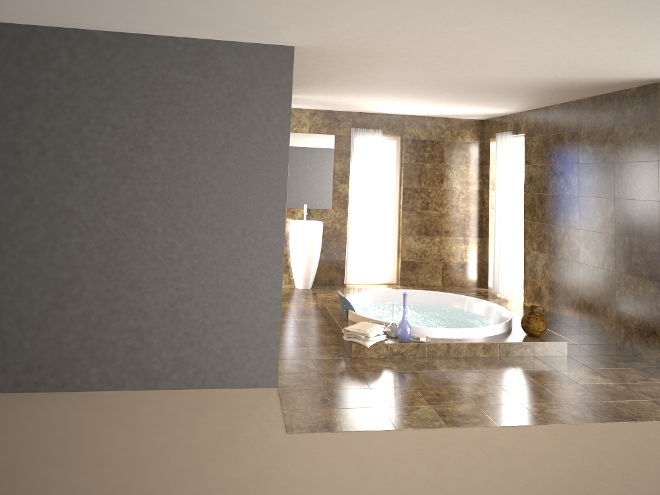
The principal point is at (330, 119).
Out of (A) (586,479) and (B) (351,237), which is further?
(B) (351,237)

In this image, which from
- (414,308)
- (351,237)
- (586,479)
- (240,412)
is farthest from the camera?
(351,237)

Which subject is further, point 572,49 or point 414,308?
point 414,308

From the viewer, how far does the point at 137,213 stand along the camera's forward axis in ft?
12.9

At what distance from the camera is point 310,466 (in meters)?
2.92

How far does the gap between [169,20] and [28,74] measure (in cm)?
113

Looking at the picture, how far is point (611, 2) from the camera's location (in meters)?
2.96

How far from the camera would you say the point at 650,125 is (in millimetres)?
5117

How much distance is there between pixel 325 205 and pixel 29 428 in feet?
16.7

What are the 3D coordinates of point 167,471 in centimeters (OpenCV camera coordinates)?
(-82, 178, 282)

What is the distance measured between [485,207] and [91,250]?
6.01 metres

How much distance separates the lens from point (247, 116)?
4.14 m

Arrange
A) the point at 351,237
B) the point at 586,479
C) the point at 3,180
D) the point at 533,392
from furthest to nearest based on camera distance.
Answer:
the point at 351,237, the point at 533,392, the point at 3,180, the point at 586,479

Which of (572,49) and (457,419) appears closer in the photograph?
(457,419)

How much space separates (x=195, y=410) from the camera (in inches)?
140

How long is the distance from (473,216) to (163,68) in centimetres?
576

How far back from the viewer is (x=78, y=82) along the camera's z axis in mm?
3963

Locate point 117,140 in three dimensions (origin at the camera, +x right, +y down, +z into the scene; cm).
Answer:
(-151, 15, 397)

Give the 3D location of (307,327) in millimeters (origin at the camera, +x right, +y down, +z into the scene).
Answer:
(-225, 2104, 5643)

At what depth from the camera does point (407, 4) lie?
10.3 ft

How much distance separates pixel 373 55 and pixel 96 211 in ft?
7.77

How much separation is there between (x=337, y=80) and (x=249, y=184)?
74.8 inches

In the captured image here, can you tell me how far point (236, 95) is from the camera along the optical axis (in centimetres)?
414
